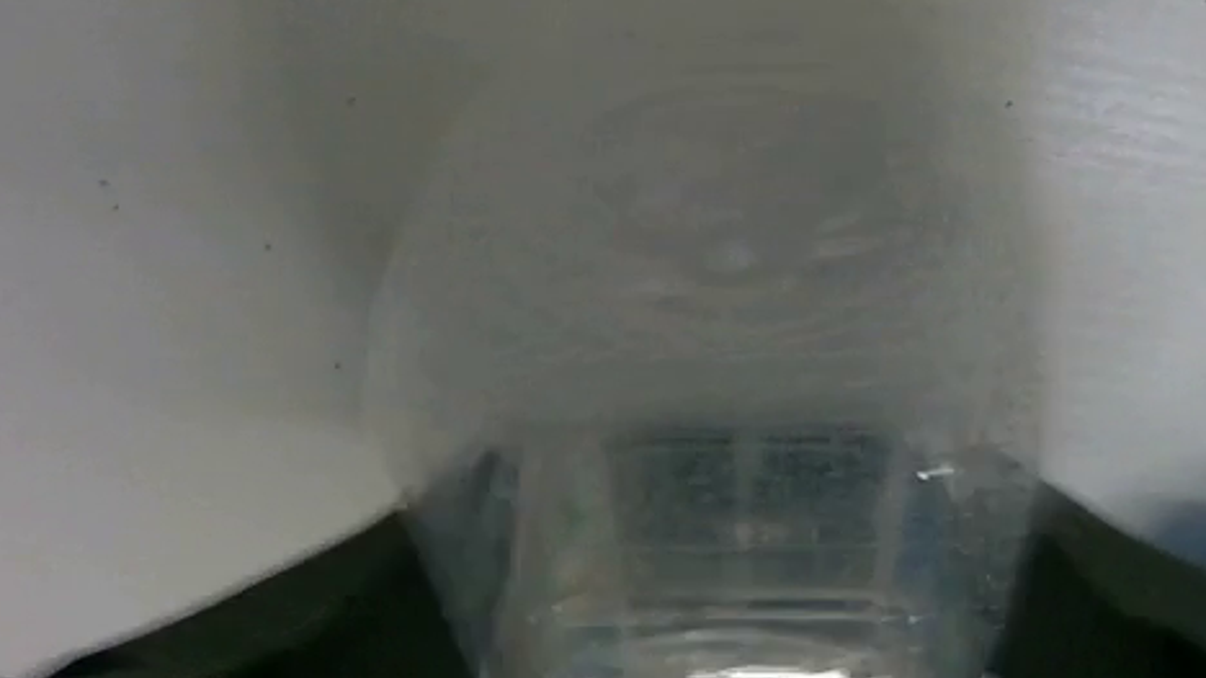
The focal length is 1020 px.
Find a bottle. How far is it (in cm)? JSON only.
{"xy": [704, 357], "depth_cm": 14.7}
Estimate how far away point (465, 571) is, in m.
0.13
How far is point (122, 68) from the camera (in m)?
0.12
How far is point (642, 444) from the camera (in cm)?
14.9
